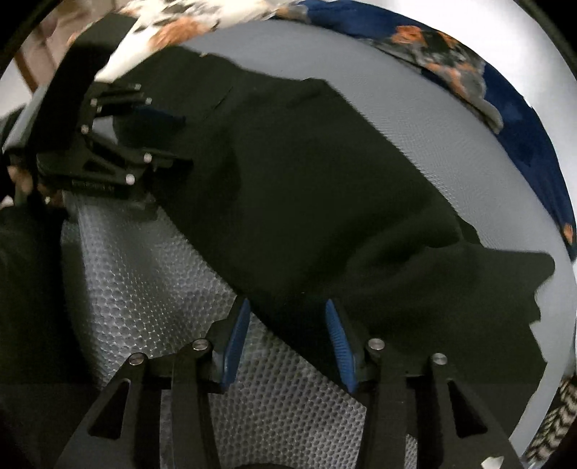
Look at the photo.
Can you tell how far the spot at [180, 263] is from the camera in cm?
=> ~15.3 centimetres.
I want to know how far the spot at [206, 226] is from the camera. Measure in cm.
=> ~16.1 centimetres.
i need the depth for the spot at [388, 194]
Measure in cm.
=> ~15.3 centimetres.
Out of the spot at [391, 264] and the spot at [157, 233], which one is the farther away?
=> The spot at [157, 233].
What's the z-distance of the spot at [305, 350] from the camera in cm?
=> ~13.4 centimetres.
What's the straight distance from the spot at [388, 194] over to the spot at [250, 382] in cm?
=> ~16.6 centimetres.
